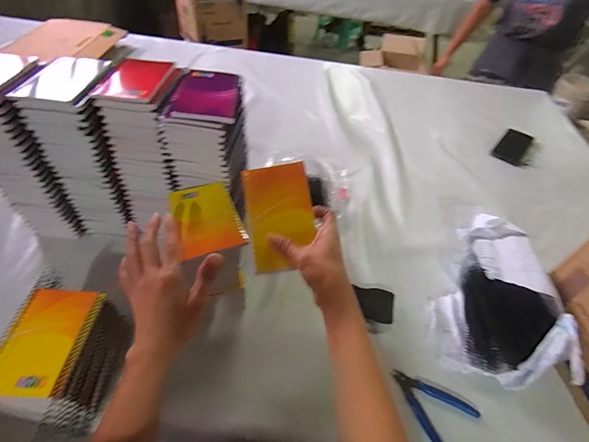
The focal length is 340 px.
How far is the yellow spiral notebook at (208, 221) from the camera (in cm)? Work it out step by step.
Edges: (179, 254), (249, 237)
True size ≈ 10.0 cm
Apparent size = sqrt((249 - 179)^2 + (254 - 237)^2) = 72 px
Distance from the camera = focal length * true size / apparent size = 340 * 10.0 / 72 = 47.2 cm
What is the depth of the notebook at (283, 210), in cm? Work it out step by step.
Edges: (272, 165), (290, 269)
True size ≈ 12.8 cm
Apparent size = sqrt((290 - 272)^2 + (269 - 165)^2) = 106 px
Distance from the camera = focal length * true size / apparent size = 340 * 12.8 / 106 = 41.1 cm
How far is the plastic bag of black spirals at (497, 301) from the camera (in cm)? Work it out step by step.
Edges: (508, 221), (508, 390)
True size ≈ 27.4 cm
Apparent size = 390 - 221 = 169 px
Distance from the camera = focal length * true size / apparent size = 340 * 27.4 / 169 = 55.1 cm
